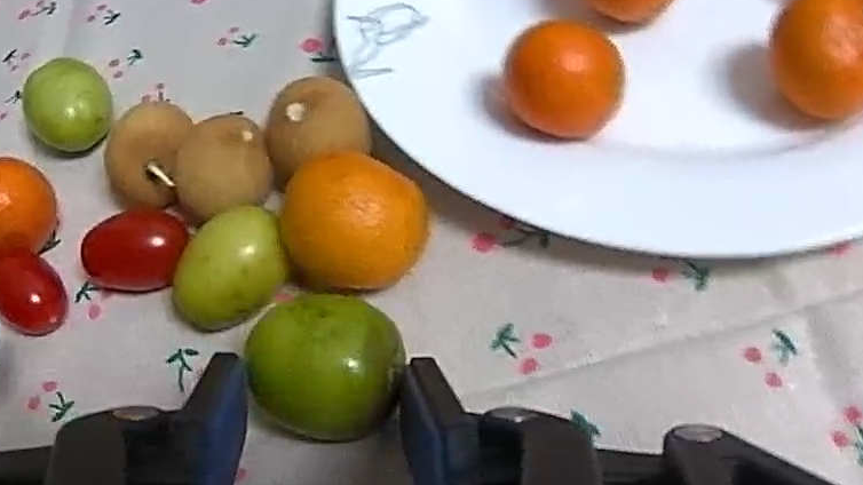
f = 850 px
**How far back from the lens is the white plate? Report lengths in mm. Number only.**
185

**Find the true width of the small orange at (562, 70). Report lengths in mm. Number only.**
29

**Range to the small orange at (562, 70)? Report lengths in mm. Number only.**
190

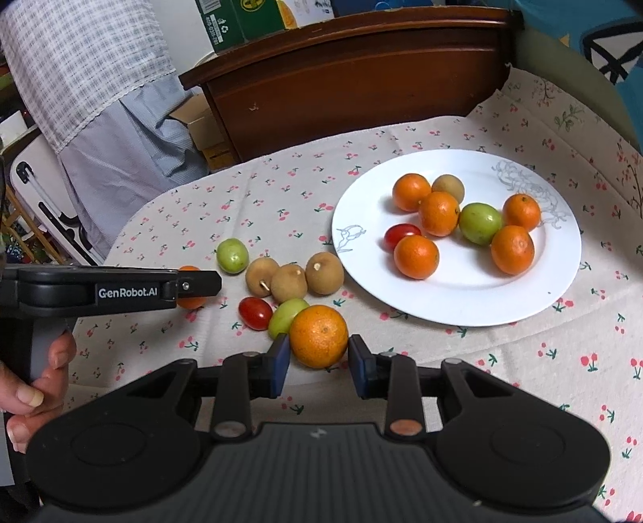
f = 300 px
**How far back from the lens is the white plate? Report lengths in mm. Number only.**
171

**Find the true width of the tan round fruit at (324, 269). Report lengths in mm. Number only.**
26

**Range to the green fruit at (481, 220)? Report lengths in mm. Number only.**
182

